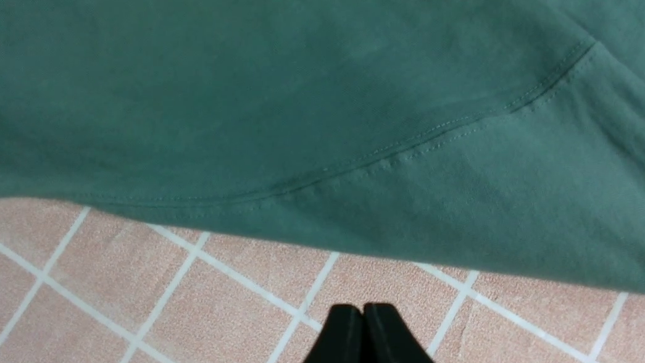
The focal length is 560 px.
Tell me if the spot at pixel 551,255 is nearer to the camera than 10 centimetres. no
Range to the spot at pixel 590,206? roughly 20.3 centimetres
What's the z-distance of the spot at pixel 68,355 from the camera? roughly 22.0 centimetres
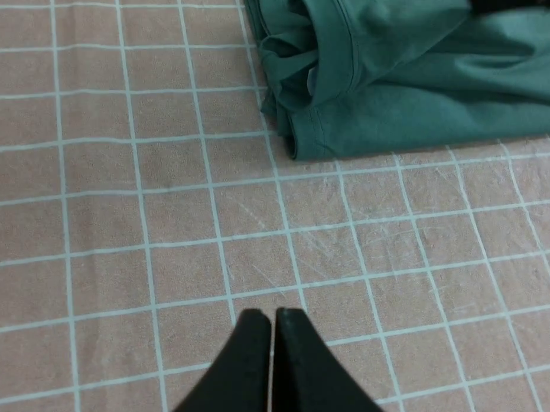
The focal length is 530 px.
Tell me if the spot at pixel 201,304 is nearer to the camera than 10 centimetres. no
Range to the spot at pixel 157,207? roughly 35.9 centimetres
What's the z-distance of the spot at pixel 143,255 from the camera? roughly 34.2 centimetres
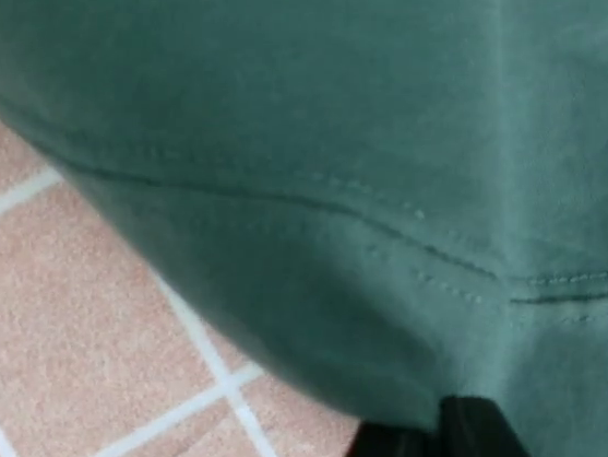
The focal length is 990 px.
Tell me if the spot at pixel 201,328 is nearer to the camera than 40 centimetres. yes
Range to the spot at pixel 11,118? roughly 18.1 centimetres
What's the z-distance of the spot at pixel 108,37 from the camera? roughly 17.6 centimetres
